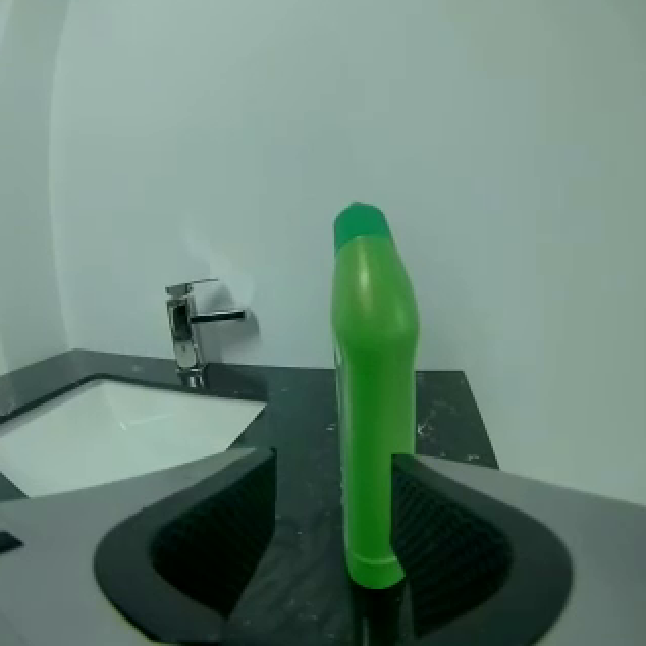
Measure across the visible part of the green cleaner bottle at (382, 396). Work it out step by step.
Actual size ≈ 3.5 cm
Opposite edges: (339, 396), (414, 396)
Size in pixels = 414 − 339 = 75 px
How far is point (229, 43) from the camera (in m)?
0.475
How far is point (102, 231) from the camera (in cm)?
61.6
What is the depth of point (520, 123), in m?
0.402
